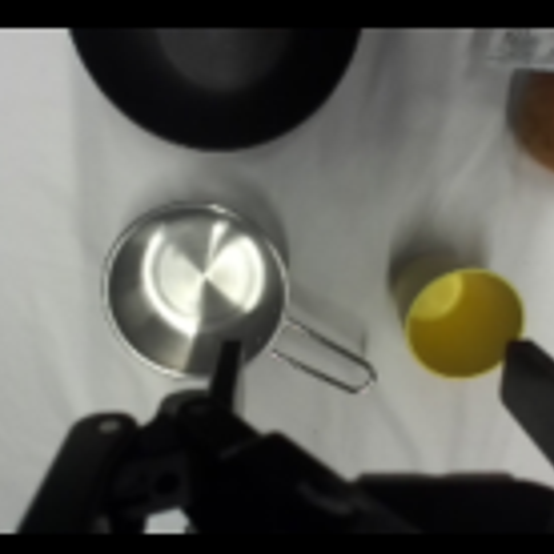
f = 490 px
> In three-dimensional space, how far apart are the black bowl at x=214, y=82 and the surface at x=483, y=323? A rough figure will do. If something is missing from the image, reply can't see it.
about 27 cm
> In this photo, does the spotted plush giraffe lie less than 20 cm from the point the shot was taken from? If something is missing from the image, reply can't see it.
can't see it
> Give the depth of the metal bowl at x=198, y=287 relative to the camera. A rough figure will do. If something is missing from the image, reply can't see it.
about 40 cm
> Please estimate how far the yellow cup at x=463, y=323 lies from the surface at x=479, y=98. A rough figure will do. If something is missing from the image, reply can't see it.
about 17 cm
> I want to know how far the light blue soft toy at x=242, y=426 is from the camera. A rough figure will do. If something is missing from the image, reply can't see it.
can't see it
